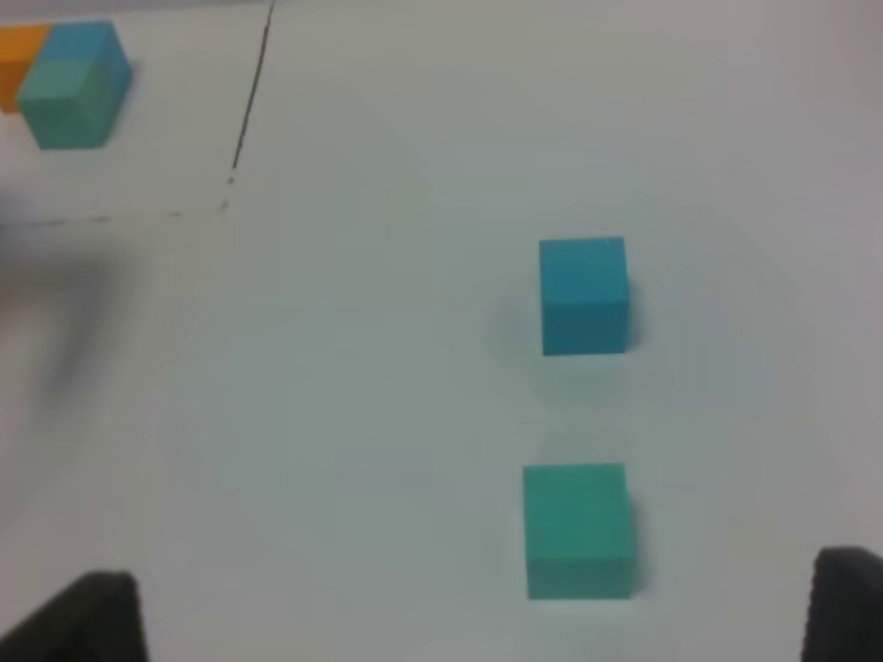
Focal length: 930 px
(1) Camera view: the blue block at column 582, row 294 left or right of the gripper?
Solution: Right
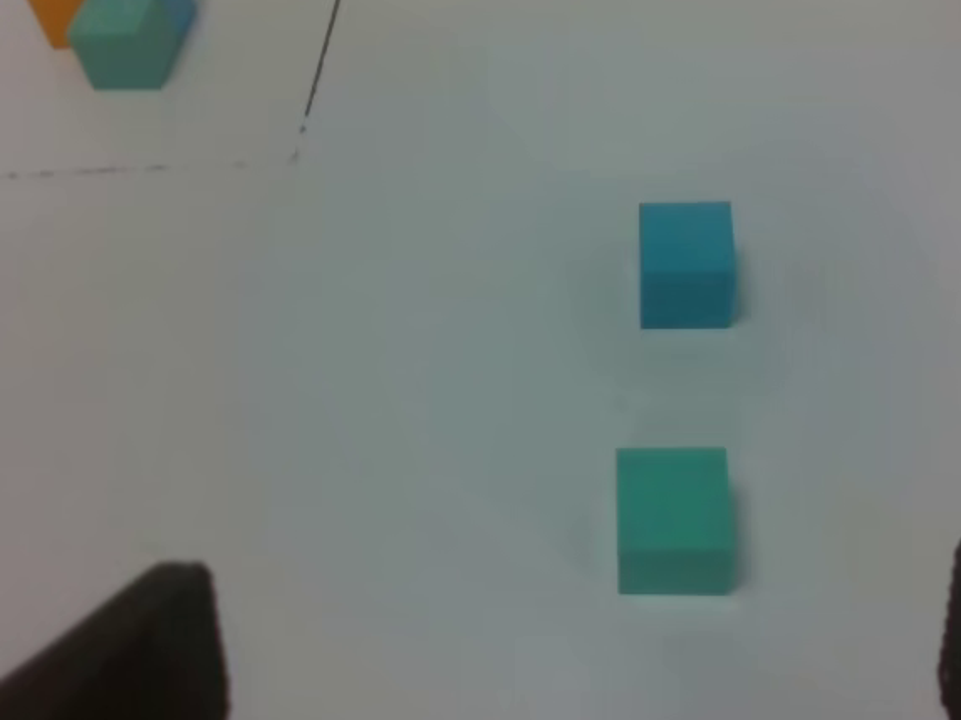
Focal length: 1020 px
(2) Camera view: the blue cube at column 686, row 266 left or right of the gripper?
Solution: Right
